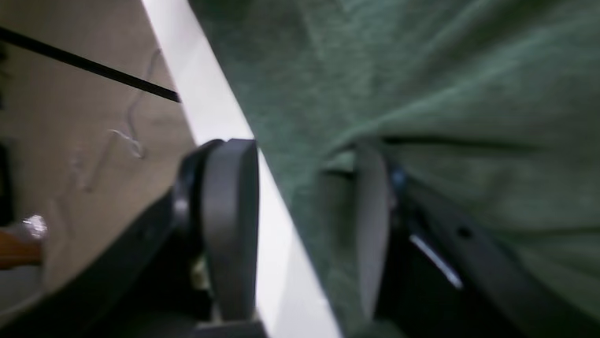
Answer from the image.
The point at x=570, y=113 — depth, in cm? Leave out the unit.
10.7
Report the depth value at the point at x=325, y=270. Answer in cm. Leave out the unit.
14.8
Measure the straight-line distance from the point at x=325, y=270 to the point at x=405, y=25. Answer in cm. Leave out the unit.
8.7
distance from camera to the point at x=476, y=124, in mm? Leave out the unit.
120
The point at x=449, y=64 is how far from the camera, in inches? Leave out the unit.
5.2
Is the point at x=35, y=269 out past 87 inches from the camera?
No
